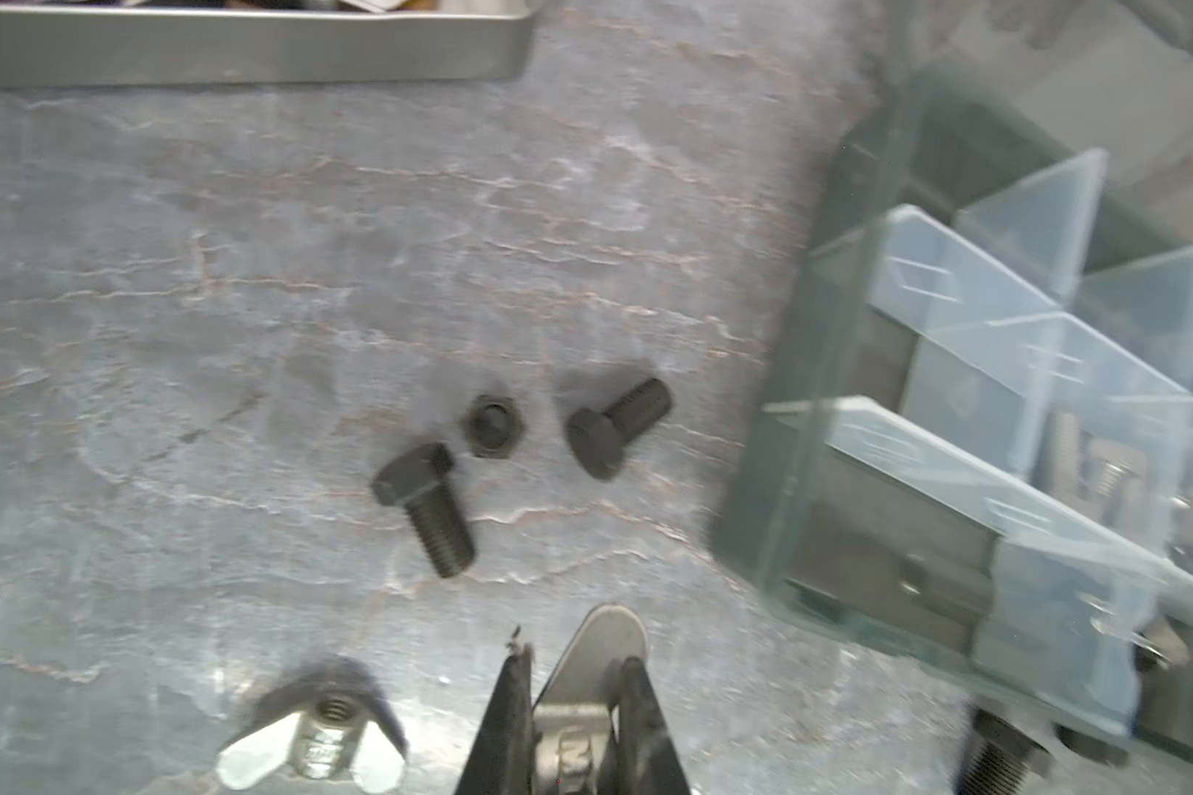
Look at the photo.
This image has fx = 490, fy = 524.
**Estimate the black nut located at [493, 427]'s real width, not how big it looks in the image. Round it.**
Somewhere near 2 centimetres.

**Say the depth of the black screw located at [409, 485]. Round it.**
Roughly 15 centimetres from the viewpoint.

